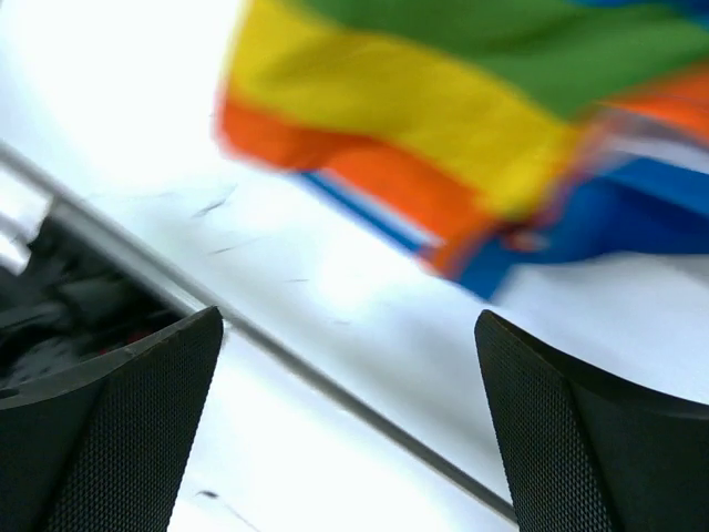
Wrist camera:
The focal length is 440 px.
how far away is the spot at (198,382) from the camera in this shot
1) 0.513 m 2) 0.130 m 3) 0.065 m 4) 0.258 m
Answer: 2)
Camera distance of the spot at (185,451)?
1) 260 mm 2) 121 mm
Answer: 2)
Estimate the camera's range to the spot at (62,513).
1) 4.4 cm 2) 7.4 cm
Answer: 2)
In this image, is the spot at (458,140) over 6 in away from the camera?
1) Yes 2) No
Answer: 1)
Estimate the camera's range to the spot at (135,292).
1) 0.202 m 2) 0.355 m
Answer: 2)
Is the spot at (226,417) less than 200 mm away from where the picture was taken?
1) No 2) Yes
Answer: 1)
